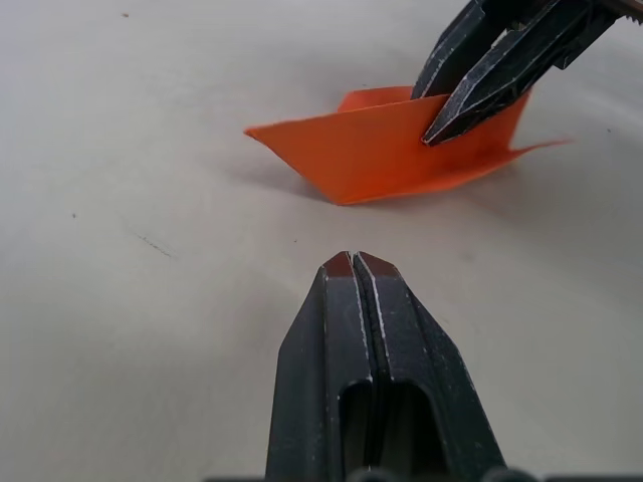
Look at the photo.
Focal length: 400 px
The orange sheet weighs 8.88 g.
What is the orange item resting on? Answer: a pale, flat surface
Point 306,363 and point 281,260: which is further from the camera? Answer: point 281,260
Which object, the spot at pixel 392,151 or point 314,374, has more distance to the camera? Answer: the spot at pixel 392,151
Straight-line distance, the spot at pixel 392,151 to point 281,260 in cm? A rough figure will do. Answer: around 7 cm
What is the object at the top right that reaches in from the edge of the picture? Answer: It is another black robot gripper.
From the camera, how far is point 320,298 in cm? A rough figure will do. Answer: around 7 cm
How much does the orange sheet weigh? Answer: 8.88 g
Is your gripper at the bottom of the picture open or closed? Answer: closed
